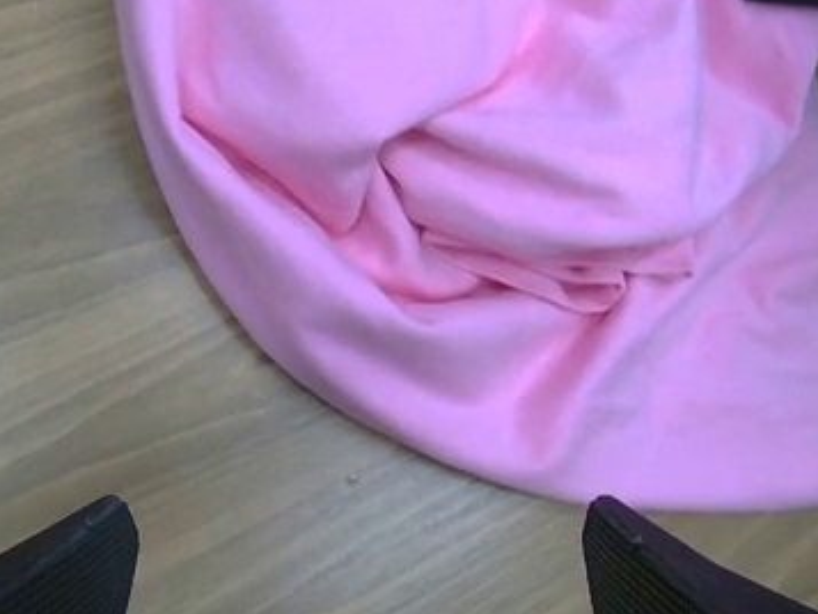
[request] Along the tool's pointing axis, how far past the tip is the pink cloth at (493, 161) in cm? Digits only.
[reply] 13.8
[request] To get my fingers lined up with the pink cloth, which way and how far do I move sideways in cm?
[reply] right 3.6
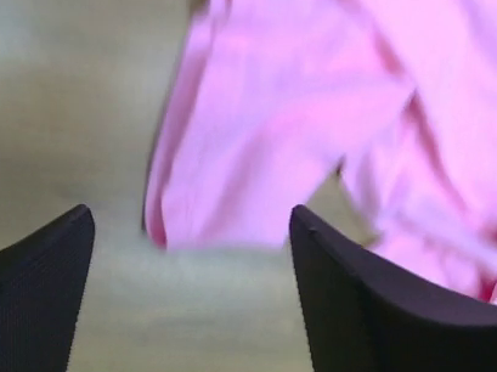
[request] Along the tool's pointing axis, how far past the tip is the pink cloth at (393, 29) in cm? Digits only.
[reply] 17.6
[request] To get my fingers lined up with the pink cloth, which way and how far do I move sideways in cm?
[reply] right 12.5
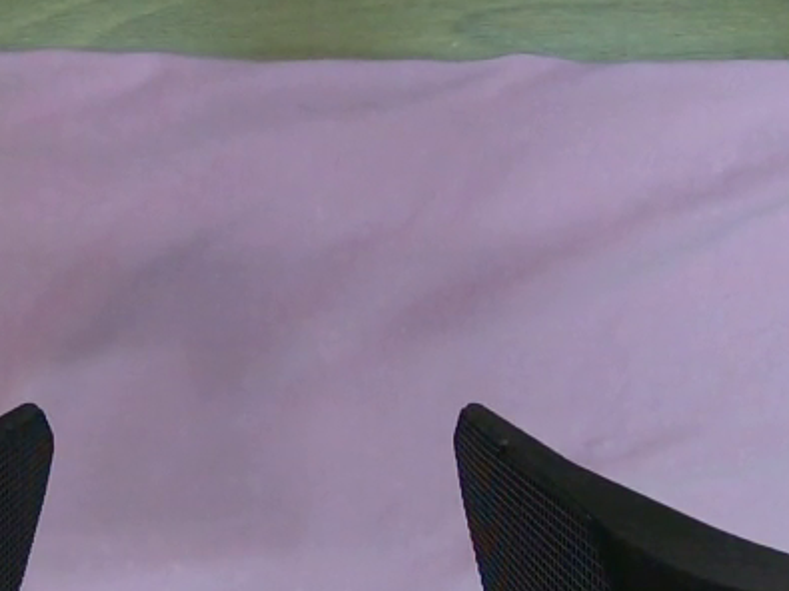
[request] Along the tool's pointing axis, how far past the tip is the pink cloth at (250, 274) in cm? Digits only.
[reply] 6.8
